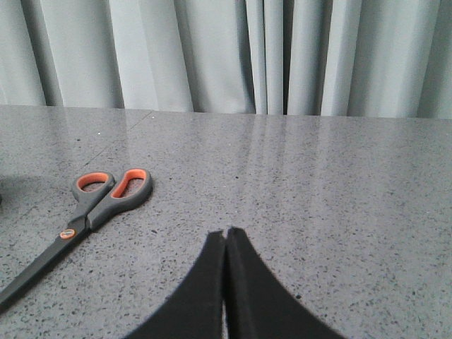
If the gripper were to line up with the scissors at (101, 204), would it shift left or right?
Hmm, left.
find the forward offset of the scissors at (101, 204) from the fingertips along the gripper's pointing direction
That'd be 0.176 meters.
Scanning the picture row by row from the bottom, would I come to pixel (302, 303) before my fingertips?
Yes.
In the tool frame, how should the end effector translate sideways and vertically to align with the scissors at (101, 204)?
It's 0.110 meters to the left and 0.071 meters down in the gripper's frame.
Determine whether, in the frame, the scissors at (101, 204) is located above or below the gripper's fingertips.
In the frame, the scissors at (101, 204) is above the gripper's fingertips.
